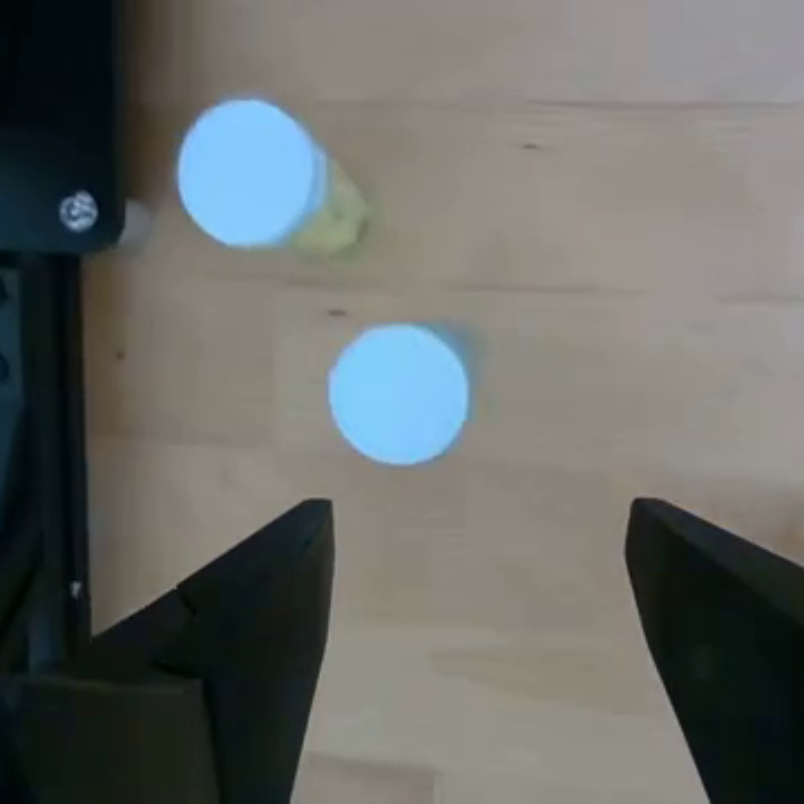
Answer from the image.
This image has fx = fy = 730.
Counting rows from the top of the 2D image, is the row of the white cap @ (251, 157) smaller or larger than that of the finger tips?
smaller
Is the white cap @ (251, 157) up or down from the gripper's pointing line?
up
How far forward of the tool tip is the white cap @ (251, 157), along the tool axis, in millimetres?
46
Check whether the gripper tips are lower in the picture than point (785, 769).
no
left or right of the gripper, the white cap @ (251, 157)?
left
